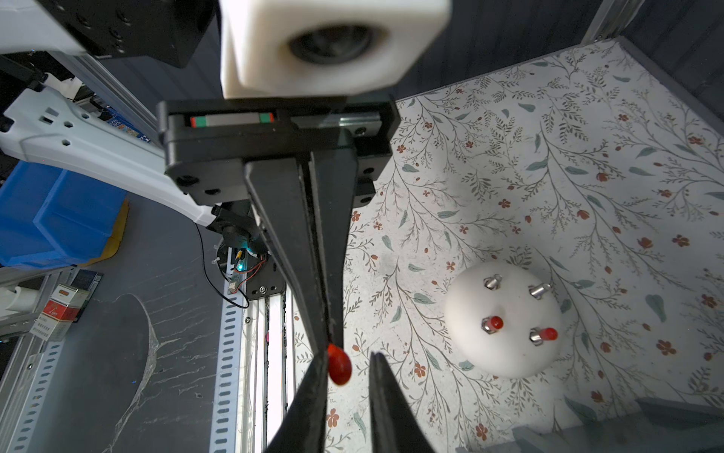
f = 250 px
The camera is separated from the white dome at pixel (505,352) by 10 in.
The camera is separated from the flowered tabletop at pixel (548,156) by 17 in.
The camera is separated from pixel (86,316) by 20 in.
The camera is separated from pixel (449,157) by 19 in.
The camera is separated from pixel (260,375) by 15 in.
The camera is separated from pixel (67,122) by 10 in.
